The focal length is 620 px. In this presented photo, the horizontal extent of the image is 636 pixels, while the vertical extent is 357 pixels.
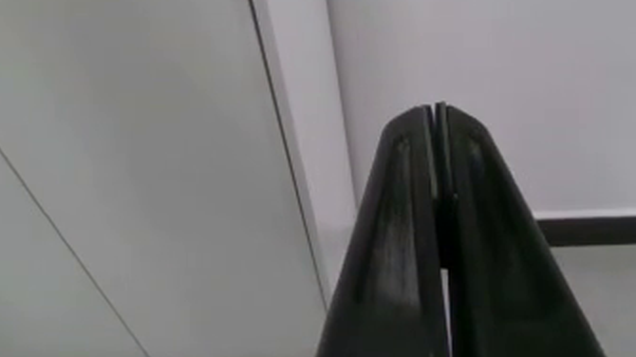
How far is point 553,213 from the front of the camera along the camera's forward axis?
1.049 metres

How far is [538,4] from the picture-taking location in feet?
2.549

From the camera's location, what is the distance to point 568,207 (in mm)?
1046

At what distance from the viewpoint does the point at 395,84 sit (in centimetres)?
88.0

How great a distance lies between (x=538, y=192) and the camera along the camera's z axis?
1.006m

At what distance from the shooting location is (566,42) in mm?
815
